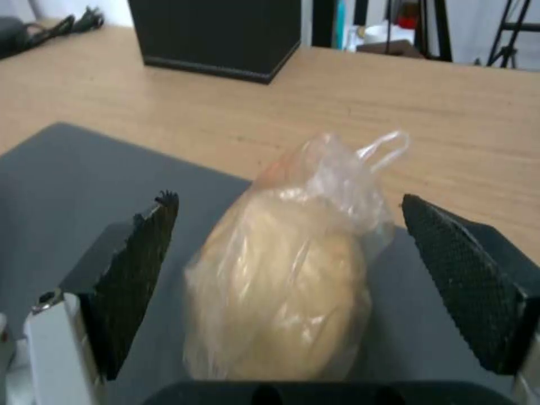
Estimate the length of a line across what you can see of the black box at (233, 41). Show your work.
Actual span ≈ 22.1 cm
Endpoints: (139, 41), (299, 41)
Span in pixels = 299 − 139 = 160 px
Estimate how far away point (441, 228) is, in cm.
9.6
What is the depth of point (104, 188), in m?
0.22
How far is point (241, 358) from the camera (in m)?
0.10
